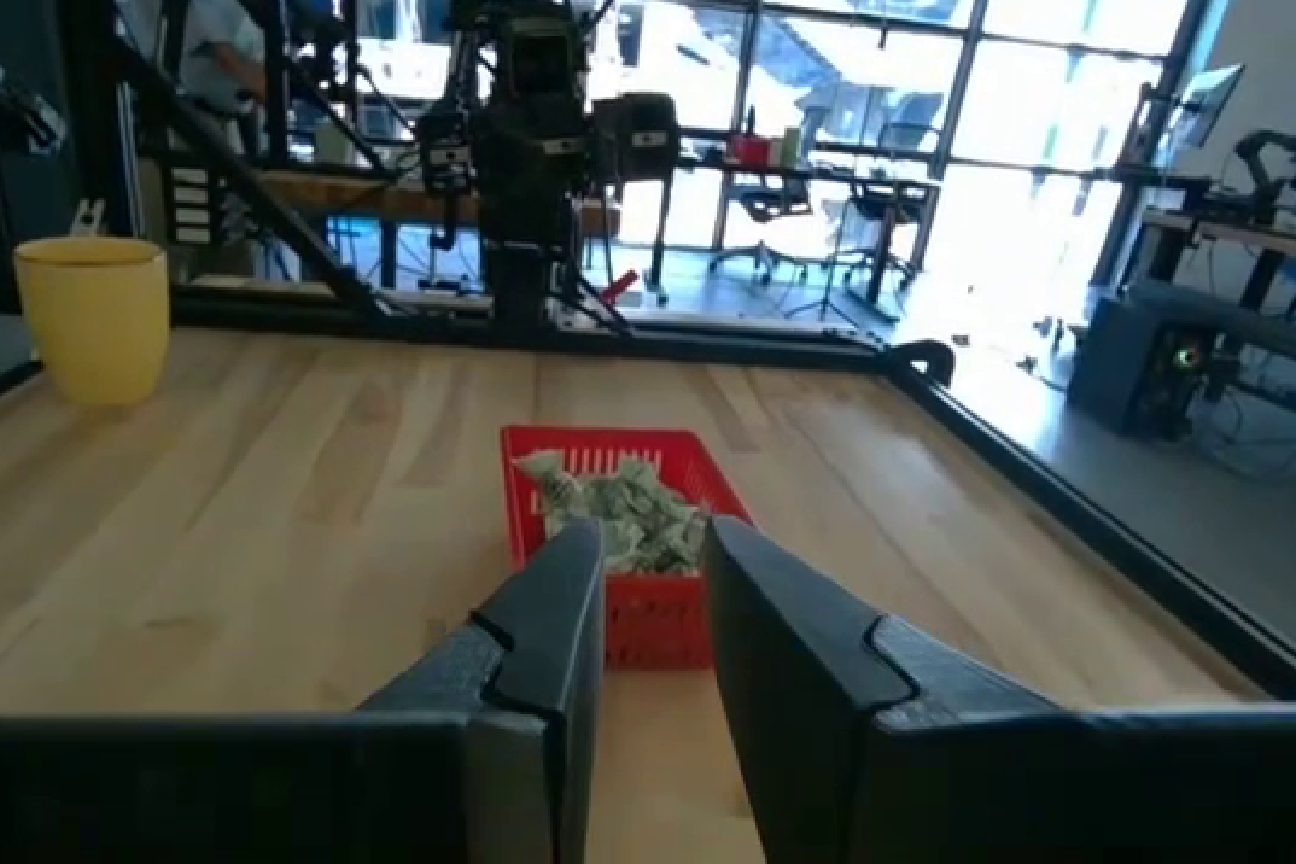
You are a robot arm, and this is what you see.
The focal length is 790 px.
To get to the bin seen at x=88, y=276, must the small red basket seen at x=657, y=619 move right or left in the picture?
left
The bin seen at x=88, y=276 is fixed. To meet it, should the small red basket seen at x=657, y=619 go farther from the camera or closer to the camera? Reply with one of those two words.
farther
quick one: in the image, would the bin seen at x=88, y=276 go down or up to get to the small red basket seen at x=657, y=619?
down
